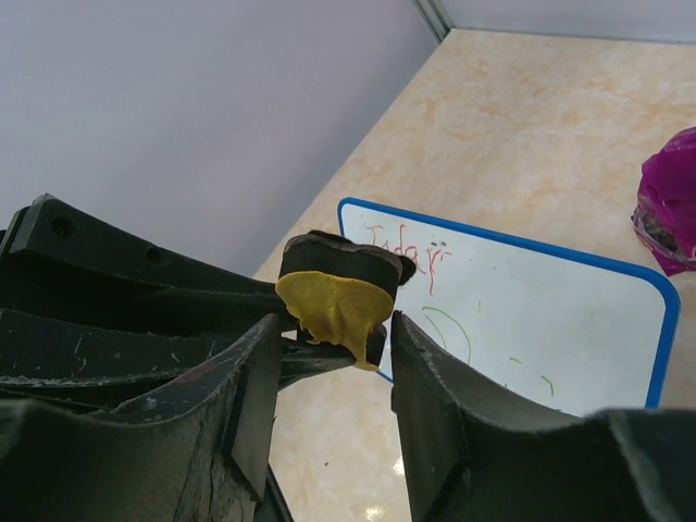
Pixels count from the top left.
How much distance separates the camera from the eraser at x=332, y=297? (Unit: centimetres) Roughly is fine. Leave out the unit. 14
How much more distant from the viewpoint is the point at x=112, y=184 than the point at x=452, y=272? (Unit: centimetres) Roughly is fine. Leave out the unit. 31
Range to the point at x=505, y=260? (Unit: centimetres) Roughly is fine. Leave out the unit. 30
